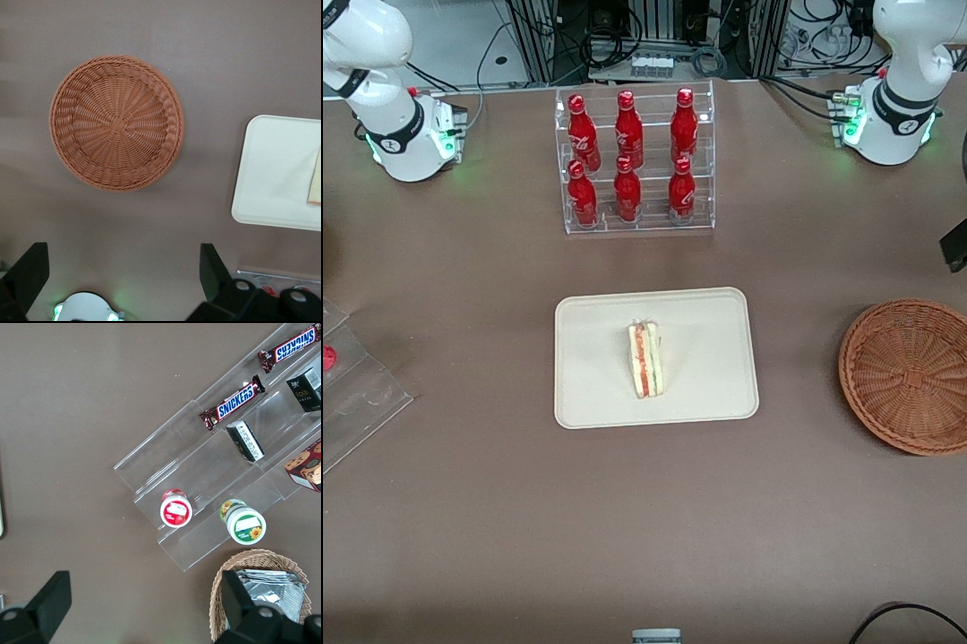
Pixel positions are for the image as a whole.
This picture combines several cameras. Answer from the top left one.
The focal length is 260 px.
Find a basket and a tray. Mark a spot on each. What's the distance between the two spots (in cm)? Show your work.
Basket: pixel (116, 121), depth ≈ 59.4 cm
Tray: pixel (277, 174), depth ≈ 61.0 cm
Gap across the image ≈ 39.8 cm
Depth gap = 61.0 - 59.4 = 1.6 cm
Distance = sqrt(gap across the image^2 + depth gap^2) = sqrt(39.8^2 + 1.6^2) = 39.8 cm
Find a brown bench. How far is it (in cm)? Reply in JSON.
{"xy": [231, 60], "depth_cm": 55.5}
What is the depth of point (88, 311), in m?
0.685
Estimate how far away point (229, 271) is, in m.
0.691
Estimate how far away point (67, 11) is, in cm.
55.4
